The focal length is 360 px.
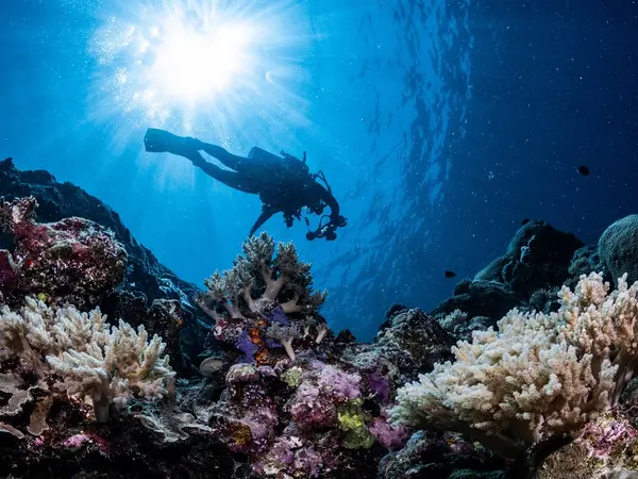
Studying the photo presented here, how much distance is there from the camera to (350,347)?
5.06m

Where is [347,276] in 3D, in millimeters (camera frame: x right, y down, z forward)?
(5549, 7225, 71812)

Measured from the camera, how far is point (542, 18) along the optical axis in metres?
34.8

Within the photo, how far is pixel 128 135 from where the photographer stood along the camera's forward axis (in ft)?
147

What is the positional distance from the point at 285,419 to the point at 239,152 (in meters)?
45.2

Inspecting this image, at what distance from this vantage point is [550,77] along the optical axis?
1613 inches

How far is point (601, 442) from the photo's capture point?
194cm

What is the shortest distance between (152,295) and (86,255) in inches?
331

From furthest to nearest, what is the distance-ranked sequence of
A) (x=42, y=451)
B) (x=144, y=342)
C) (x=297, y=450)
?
(x=297, y=450), (x=144, y=342), (x=42, y=451)

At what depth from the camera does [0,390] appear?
97.6 inches

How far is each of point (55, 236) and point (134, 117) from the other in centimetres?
4335

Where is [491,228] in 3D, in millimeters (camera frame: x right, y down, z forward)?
(29276, -1892, 61781)

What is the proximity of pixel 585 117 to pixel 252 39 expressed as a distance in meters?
42.0

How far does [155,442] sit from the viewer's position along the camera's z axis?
273 centimetres

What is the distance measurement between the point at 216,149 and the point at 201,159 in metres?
0.64

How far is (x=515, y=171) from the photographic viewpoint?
174ft

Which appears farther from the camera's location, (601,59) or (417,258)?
(417,258)

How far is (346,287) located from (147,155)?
43384 mm

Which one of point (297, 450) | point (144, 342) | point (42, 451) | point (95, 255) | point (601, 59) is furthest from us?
point (601, 59)

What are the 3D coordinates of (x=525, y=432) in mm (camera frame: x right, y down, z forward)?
(1206, 1126, 2127)

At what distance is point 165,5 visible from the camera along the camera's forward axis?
88.8 feet

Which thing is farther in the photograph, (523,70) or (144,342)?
(523,70)

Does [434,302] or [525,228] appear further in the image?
[434,302]
